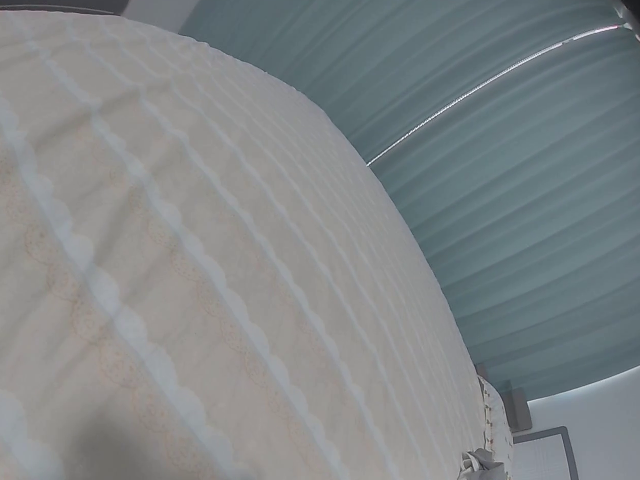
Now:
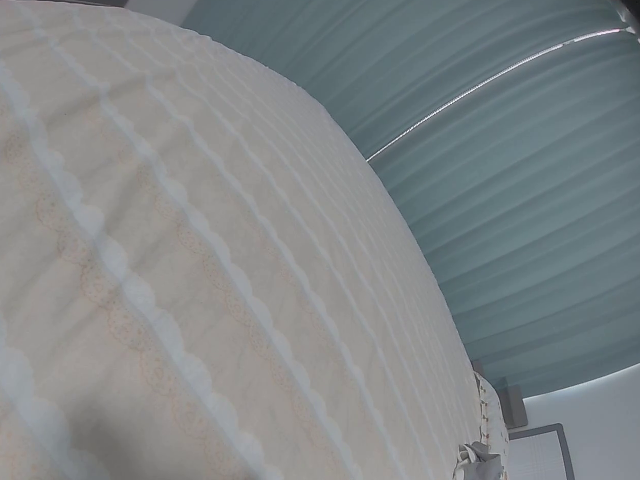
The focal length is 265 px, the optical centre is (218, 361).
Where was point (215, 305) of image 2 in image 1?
[210, 335]
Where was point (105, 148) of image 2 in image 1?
[95, 170]
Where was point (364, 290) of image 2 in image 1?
[365, 304]
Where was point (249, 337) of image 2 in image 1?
[245, 365]
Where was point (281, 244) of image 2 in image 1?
[279, 263]
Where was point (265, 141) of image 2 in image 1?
[263, 152]
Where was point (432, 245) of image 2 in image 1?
[435, 248]
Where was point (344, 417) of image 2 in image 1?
[342, 439]
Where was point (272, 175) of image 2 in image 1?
[271, 188]
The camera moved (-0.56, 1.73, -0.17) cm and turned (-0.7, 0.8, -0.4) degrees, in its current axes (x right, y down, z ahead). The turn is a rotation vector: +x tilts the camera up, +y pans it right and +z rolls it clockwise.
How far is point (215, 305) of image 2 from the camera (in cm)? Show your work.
In image 1: (210, 335)
Lens distortion: small
Corrected for the turn = (210, 335) rotated by (0.7, -0.8, 0.4) degrees = (206, 332)
Shift in y = 332 − 305 = 27 px
Pixels from centre = 332 − 361 = -29 px
Depth = (focal length × move down − pixels from centre × move ahead) ÷ shift = (265 × 1.73 − (-29) × (-0.17)) ÷ 27 = (458.45 − 4.93) ÷ 27 = 453.52 ÷ 27 = 16.8 cm
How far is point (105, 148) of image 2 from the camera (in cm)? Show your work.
In image 1: (95, 170)
Lens distortion: too large to triangulate
Depth ≈ 15.2 cm
